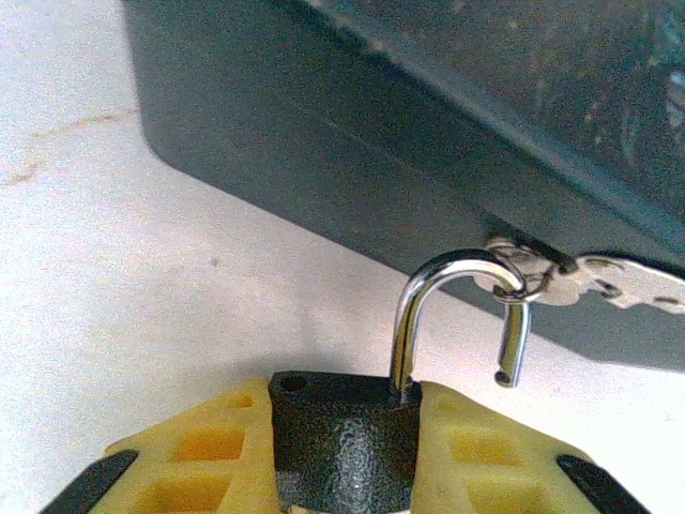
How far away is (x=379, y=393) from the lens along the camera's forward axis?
0.267 feet

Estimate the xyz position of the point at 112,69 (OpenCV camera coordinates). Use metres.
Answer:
(-0.054, -0.044, 0.099)

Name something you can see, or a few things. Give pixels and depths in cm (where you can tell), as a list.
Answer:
- blue starry-night tin (375, 129)
- padlock (340, 459): 7.5 cm

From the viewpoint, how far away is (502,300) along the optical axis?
79 mm

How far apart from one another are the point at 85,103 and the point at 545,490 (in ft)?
0.38

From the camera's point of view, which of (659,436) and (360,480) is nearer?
(360,480)

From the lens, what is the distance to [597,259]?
0.07 metres

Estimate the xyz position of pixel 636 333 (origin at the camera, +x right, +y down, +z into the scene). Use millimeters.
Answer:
(75, 19, 105)

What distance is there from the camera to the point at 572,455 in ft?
0.21

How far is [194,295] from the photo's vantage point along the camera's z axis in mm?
100

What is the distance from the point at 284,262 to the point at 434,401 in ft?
0.17

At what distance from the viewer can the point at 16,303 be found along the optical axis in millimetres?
87

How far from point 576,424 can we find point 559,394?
13mm

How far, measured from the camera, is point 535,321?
0.412 ft

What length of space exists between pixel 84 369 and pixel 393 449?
2.66 inches

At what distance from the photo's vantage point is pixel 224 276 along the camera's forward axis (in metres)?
0.10

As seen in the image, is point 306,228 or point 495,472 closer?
point 495,472

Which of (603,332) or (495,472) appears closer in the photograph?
(495,472)
